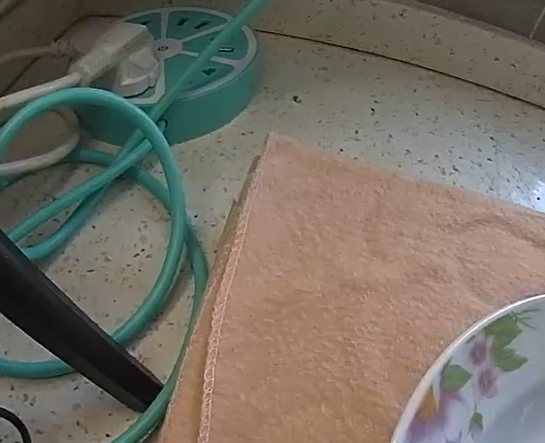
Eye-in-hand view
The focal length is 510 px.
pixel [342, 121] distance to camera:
30.9 cm
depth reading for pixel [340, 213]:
21.1 cm
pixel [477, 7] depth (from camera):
32.3 cm
